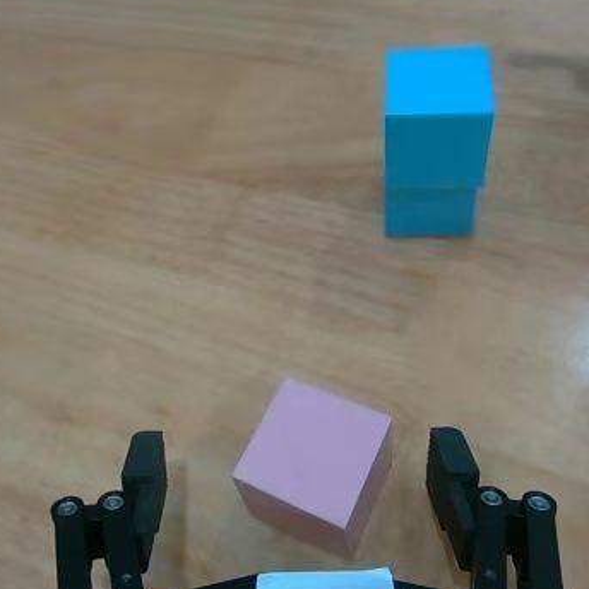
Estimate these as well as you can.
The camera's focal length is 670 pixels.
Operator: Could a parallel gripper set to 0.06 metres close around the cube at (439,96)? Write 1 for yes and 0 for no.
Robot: 1
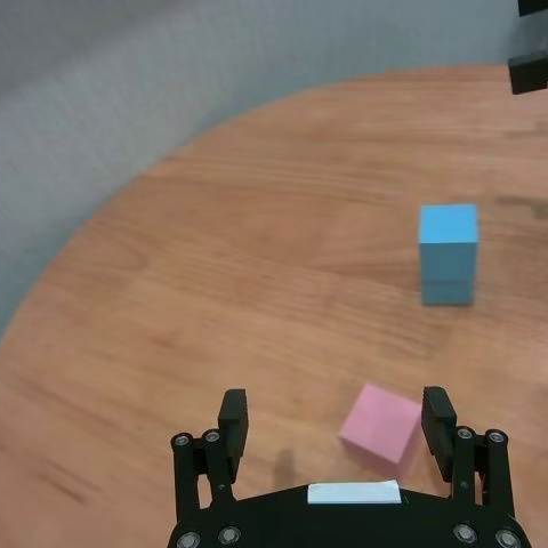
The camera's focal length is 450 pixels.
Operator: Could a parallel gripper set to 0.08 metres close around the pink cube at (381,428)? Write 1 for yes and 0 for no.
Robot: 1
